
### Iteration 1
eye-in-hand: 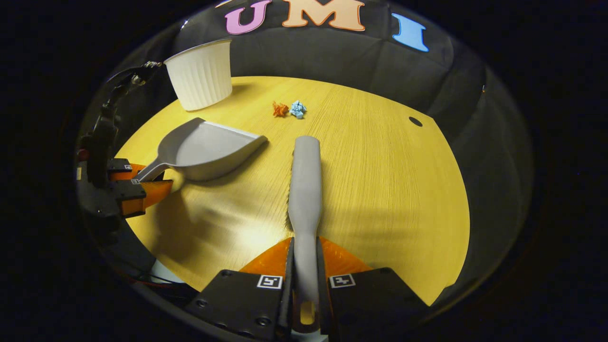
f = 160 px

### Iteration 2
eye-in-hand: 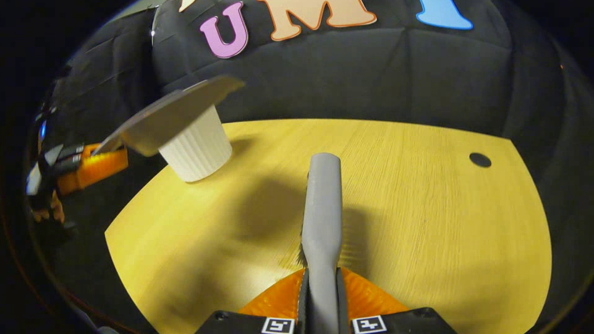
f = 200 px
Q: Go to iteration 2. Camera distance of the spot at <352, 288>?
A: Close to 9.3 centimetres.

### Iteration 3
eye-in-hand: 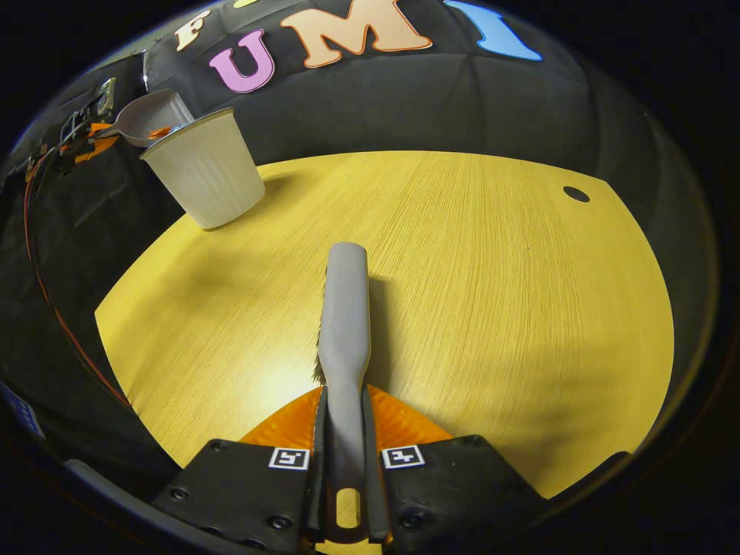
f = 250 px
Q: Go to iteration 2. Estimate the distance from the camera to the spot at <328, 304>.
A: The depth is 8.4 centimetres.
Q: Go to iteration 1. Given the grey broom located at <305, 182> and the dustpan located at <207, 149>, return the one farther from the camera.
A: Farther: the dustpan
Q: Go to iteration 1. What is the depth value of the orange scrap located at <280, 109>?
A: I'd say 32.5 centimetres.
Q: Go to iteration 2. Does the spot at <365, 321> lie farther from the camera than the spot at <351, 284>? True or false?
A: False.
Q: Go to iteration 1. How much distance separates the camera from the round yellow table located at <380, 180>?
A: About 23.1 centimetres from the camera.
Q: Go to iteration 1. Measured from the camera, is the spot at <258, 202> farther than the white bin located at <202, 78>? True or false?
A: False.
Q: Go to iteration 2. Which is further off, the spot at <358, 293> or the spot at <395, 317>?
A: The spot at <358, 293>, I'd say.
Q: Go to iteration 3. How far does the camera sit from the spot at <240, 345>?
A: Roughly 19.5 centimetres.
